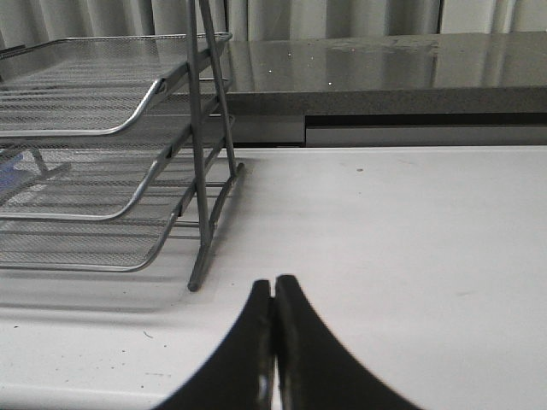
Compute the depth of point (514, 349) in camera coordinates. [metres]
About 0.321 metres from the camera.
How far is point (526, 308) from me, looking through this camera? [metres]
Roughly 0.358 metres from the viewpoint.
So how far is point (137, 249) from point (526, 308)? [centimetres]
Around 36.9 centimetres.
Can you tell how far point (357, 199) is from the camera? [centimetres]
About 53.9 centimetres from the camera.
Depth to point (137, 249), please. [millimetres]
Looks like 444 millimetres.
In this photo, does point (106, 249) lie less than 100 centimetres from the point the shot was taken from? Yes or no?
Yes
